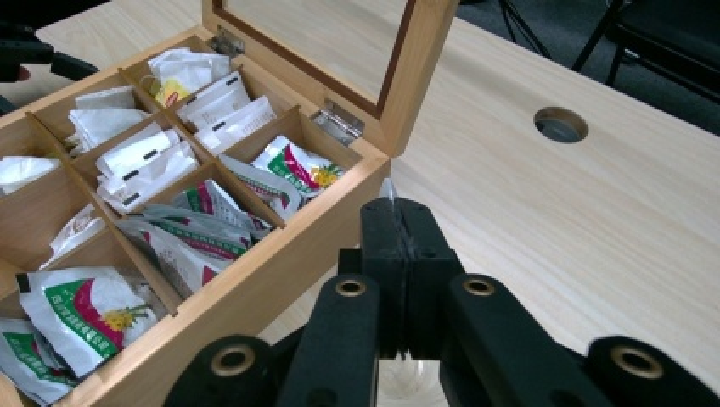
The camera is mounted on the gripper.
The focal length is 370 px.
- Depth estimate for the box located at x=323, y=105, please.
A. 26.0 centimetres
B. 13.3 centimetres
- A
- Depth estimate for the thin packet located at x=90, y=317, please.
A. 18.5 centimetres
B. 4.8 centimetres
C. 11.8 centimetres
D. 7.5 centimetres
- A
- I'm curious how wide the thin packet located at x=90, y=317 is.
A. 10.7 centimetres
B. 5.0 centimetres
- B
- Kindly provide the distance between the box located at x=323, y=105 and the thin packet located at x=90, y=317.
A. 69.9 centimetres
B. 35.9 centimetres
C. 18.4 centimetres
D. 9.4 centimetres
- C
